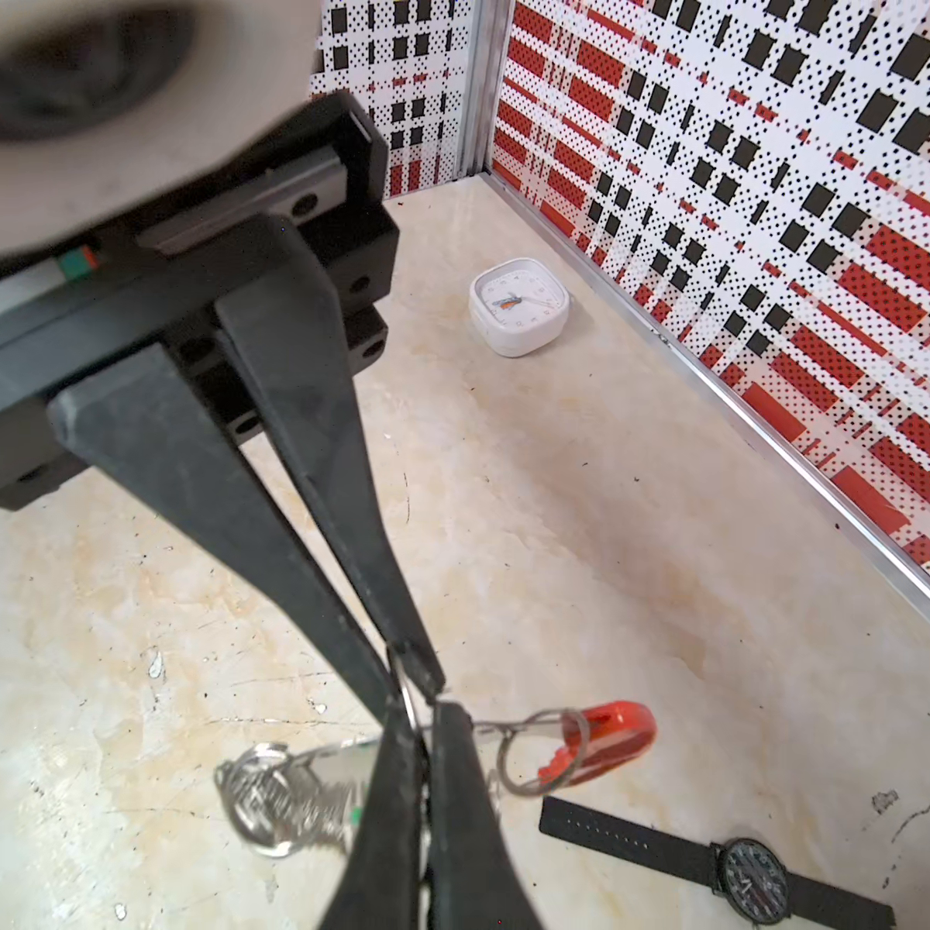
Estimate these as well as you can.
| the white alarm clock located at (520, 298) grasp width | 0.099 m |
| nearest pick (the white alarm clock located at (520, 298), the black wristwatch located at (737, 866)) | the black wristwatch |
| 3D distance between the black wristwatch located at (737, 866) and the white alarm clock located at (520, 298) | 0.461 m |
